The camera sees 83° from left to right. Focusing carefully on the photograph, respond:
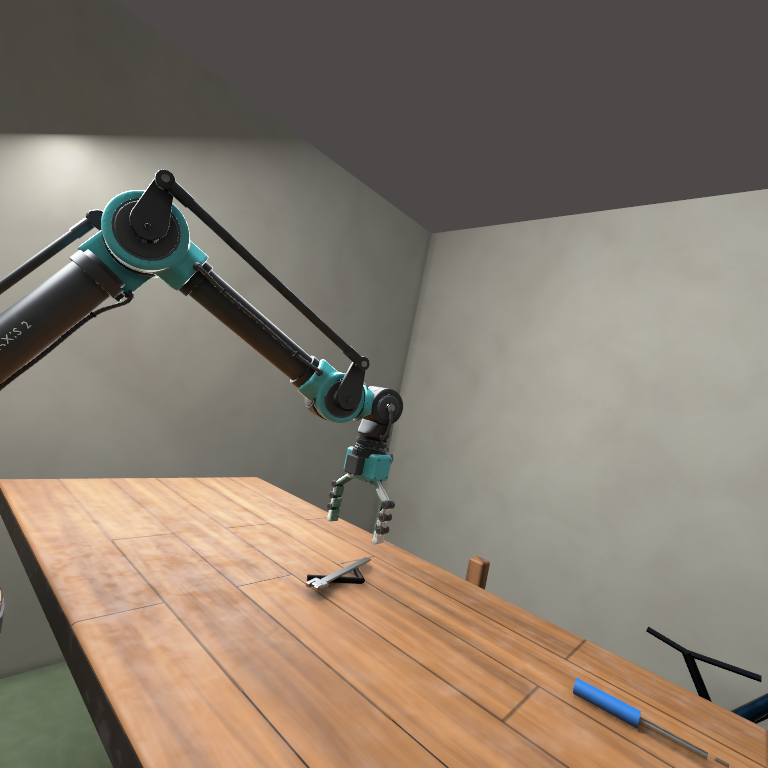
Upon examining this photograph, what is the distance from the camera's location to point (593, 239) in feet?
6.90

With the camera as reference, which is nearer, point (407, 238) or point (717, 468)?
point (717, 468)

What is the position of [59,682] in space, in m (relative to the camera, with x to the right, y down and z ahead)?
(-1.086, 0.999, 1.437)

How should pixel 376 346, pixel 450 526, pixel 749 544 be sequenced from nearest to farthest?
pixel 749 544
pixel 450 526
pixel 376 346

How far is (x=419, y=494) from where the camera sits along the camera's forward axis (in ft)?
8.29

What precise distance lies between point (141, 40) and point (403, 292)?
1630mm

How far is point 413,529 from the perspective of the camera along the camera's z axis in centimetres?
251.5

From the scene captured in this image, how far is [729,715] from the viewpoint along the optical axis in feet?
2.13

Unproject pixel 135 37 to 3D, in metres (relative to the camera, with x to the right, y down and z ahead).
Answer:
(-0.844, -1.176, 1.458)

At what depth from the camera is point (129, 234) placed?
23.28 inches

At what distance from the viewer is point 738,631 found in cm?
155.1

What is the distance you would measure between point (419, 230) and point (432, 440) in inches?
51.29

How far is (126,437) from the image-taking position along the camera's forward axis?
159.2 cm

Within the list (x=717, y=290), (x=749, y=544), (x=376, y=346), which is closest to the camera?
(x=749, y=544)

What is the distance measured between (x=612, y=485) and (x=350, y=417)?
1574 mm

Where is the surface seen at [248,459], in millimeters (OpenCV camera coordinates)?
(-626, 349, 1985)

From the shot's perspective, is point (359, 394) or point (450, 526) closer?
point (359, 394)

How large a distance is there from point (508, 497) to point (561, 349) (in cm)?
78.7

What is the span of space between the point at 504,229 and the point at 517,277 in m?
0.32

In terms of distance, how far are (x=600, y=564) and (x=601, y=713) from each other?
146.2cm

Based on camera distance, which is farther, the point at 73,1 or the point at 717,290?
the point at 717,290

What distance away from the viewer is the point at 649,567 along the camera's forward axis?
1.75 metres

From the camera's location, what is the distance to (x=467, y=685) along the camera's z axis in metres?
0.60
